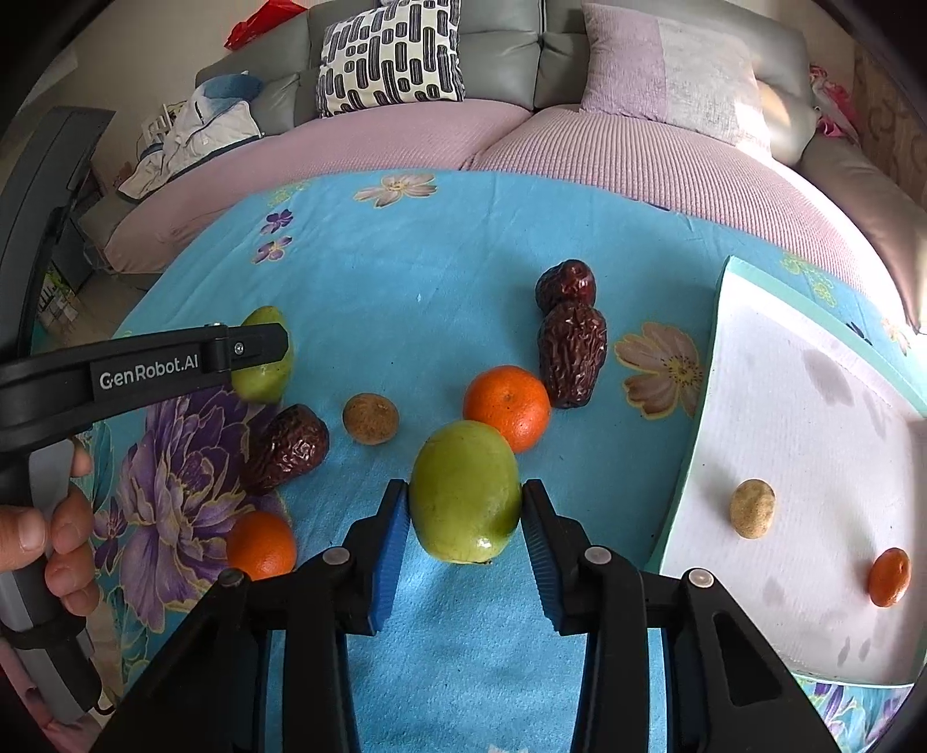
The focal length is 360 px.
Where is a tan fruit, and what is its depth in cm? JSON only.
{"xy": [751, 509], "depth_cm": 10.8}
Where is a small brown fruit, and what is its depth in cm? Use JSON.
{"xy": [370, 417], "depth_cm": 15.8}
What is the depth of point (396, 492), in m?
0.106
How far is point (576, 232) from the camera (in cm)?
24.6
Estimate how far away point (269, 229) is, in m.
0.310
